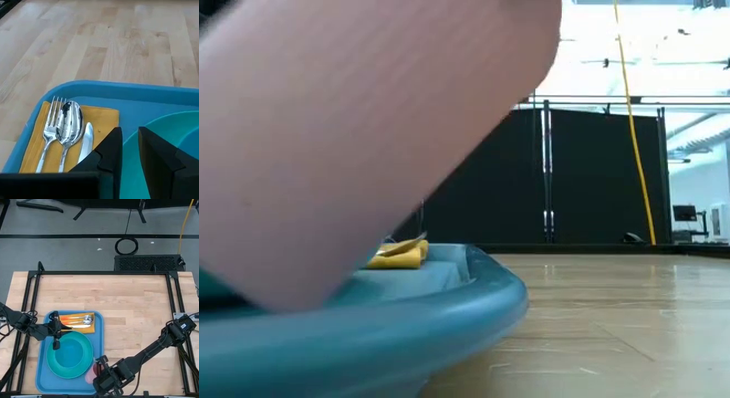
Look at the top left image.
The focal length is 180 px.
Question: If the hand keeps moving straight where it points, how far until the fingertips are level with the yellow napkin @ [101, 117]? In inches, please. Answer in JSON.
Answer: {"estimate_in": 5.9}

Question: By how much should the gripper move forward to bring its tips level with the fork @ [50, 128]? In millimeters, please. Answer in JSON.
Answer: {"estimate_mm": 133}

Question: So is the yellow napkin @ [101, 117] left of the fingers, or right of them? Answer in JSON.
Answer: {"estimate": "left"}

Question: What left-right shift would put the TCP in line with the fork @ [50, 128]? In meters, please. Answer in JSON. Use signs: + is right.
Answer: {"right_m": -0.099}

